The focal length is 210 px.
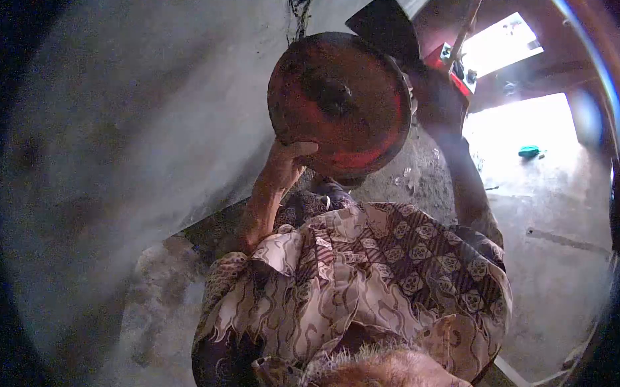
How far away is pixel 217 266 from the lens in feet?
1.072

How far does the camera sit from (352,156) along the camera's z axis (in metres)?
0.395

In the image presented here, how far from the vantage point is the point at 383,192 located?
8.778 feet

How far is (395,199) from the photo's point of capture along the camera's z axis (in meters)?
2.606

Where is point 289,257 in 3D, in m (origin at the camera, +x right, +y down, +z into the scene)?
(-0.029, 0.090, 0.281)

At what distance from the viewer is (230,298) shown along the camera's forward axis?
0.227 m

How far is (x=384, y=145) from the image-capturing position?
0.404m

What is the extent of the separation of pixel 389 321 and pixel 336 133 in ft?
1.064

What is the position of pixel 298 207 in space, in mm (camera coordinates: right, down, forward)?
(-32, 41, 586)

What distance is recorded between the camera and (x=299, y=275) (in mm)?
238

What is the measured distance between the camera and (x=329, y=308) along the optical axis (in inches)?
7.74

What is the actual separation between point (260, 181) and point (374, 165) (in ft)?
0.756

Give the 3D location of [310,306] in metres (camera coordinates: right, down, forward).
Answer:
(0.001, 0.117, 0.190)

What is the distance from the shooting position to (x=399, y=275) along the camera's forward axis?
0.769 ft
